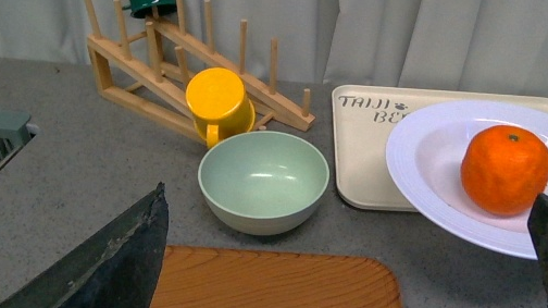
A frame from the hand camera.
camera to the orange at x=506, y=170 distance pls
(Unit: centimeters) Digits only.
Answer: 39.4
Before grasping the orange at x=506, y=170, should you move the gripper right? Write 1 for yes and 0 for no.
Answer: 1
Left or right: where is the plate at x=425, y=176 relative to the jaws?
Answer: right
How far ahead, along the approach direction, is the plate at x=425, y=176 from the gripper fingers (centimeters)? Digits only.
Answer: 26.6
